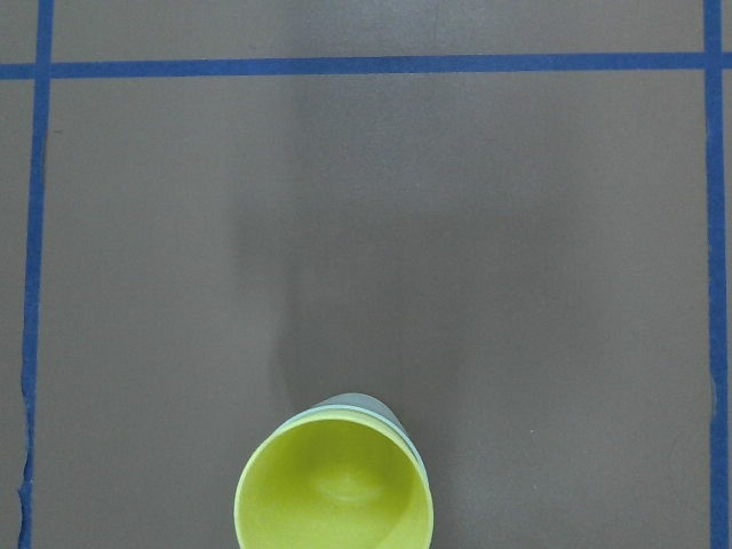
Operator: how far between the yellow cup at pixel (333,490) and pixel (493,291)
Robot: About 142 mm.
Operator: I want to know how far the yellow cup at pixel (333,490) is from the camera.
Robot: About 283 mm.
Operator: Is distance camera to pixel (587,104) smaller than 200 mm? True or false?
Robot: False.
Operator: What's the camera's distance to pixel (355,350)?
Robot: About 308 mm.
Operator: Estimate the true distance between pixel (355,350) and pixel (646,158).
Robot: Looks like 201 mm.
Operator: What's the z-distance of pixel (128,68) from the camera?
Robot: Estimated at 323 mm.
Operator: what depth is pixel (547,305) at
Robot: It's about 303 mm away.
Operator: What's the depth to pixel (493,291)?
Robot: The camera is 305 mm from pixel (493,291).
